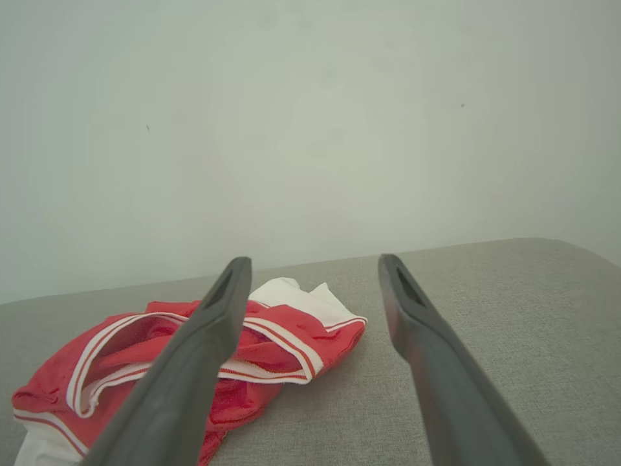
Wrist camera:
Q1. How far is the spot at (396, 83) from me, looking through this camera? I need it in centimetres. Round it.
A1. roughly 57 cm

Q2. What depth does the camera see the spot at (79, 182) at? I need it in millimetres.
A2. roughly 677 mm

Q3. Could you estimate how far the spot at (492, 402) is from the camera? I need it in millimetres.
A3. roughly 58 mm

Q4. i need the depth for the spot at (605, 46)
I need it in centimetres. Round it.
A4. roughly 51 cm

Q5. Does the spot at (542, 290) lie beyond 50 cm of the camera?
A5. no

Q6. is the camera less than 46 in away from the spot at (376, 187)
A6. yes

